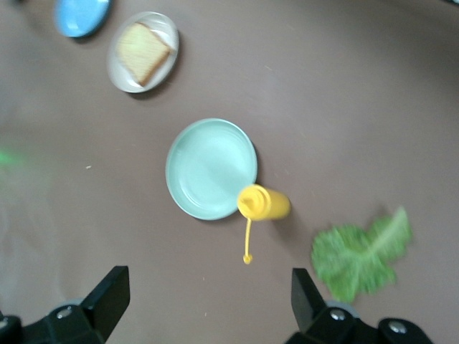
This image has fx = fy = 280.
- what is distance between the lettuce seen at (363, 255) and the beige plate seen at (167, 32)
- Approximately 0.619 m.
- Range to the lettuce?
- Approximately 0.422 m.
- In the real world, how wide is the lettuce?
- Approximately 0.140 m.
